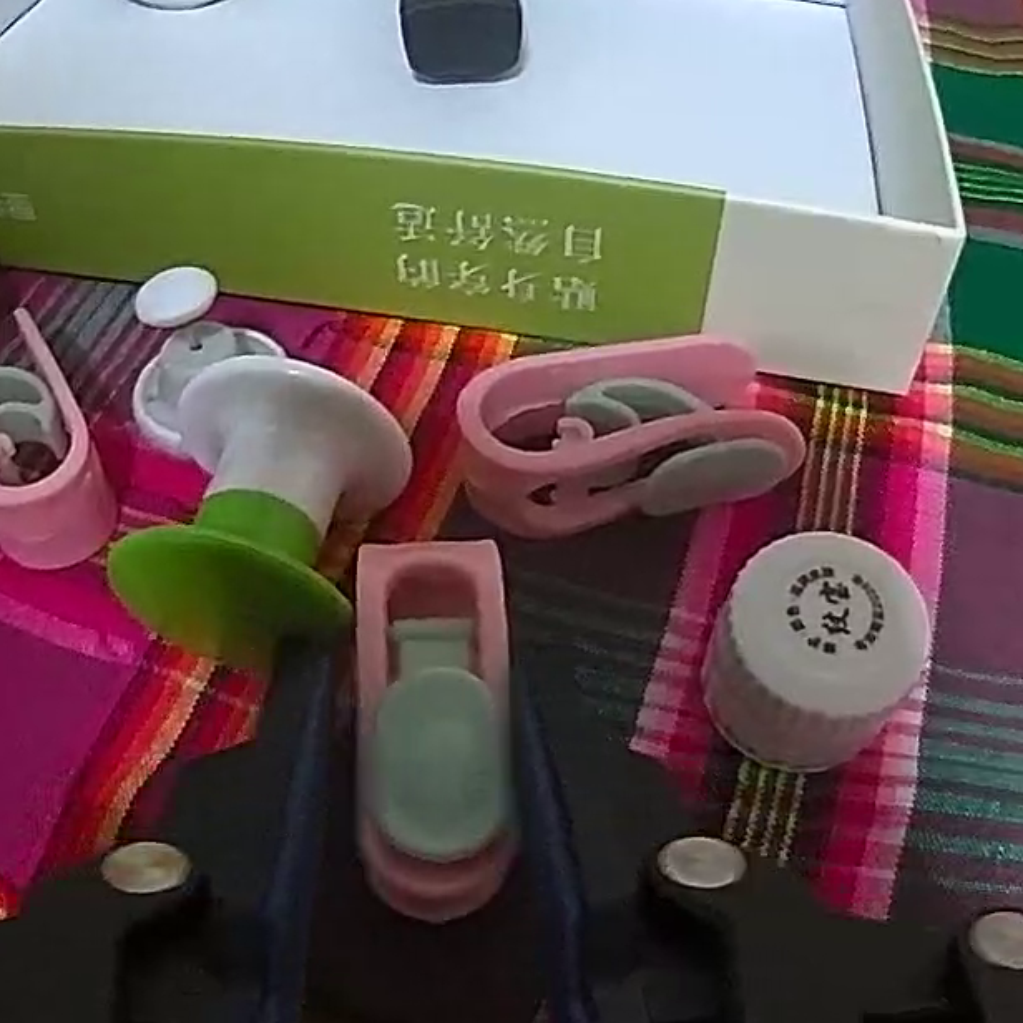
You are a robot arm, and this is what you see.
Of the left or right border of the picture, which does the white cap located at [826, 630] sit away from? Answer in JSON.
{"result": "left"}
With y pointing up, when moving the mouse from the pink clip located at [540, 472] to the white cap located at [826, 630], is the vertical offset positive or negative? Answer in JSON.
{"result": "negative"}
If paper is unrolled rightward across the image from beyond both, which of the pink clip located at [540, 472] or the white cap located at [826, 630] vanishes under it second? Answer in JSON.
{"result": "the white cap"}
